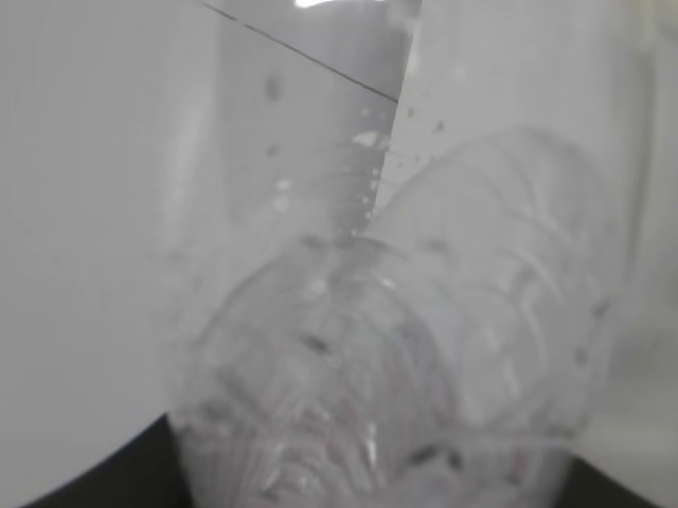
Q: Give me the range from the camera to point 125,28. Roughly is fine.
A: 34 centimetres
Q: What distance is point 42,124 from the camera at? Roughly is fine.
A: 31 centimetres
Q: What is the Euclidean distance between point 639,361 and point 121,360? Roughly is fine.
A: 27 centimetres
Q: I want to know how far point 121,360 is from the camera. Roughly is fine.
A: 31 centimetres
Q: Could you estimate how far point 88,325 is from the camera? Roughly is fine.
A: 31 centimetres
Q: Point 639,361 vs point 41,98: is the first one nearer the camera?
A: Yes
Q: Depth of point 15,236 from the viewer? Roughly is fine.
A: 30 centimetres
